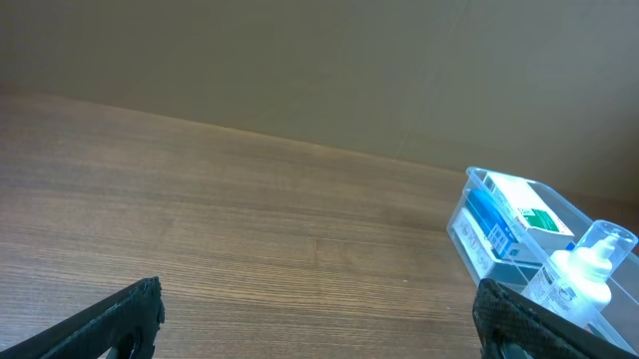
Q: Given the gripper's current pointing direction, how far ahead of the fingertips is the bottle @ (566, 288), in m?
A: 0.140 m
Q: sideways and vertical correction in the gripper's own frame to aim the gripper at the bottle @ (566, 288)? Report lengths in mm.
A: right by 216 mm and down by 136 mm
